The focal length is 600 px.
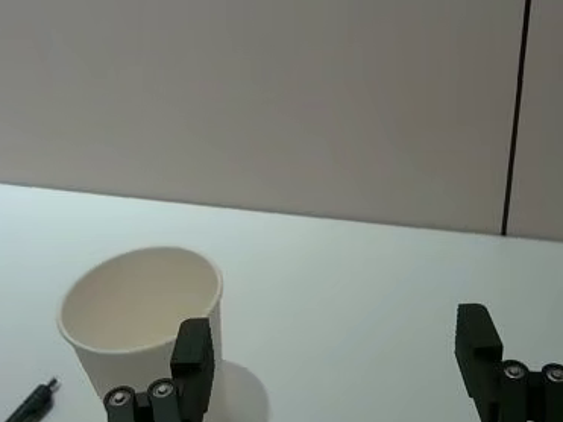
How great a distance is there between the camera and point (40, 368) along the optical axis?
0.493 meters

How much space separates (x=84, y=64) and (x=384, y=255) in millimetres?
349

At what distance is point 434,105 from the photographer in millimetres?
498

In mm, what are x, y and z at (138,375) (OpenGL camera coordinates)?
(-77, -89, -340)

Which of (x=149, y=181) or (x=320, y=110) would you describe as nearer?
(x=320, y=110)

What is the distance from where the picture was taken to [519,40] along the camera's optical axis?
0.445m

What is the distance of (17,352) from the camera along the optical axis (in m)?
0.507

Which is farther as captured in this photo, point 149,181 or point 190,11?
point 149,181

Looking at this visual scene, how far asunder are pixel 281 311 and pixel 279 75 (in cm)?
20.7

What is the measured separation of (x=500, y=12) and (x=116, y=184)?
437mm

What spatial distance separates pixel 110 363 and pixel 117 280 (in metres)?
0.058

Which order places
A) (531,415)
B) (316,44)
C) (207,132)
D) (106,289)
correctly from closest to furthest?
(531,415) → (106,289) → (316,44) → (207,132)

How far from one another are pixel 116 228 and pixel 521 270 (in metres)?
0.394

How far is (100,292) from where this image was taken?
1.217ft

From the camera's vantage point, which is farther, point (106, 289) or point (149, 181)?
point (149, 181)

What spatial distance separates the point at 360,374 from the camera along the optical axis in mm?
456

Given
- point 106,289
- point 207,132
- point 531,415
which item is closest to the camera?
point 531,415

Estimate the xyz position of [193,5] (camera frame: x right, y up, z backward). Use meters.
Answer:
(-0.078, 0.183, -0.520)

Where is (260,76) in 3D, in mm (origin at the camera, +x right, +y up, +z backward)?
(-19, 123, -538)

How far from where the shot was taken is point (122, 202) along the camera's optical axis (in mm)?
651

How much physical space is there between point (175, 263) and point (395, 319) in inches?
8.06

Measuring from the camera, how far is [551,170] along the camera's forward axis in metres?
0.495

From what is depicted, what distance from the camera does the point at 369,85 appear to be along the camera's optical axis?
0.508 meters
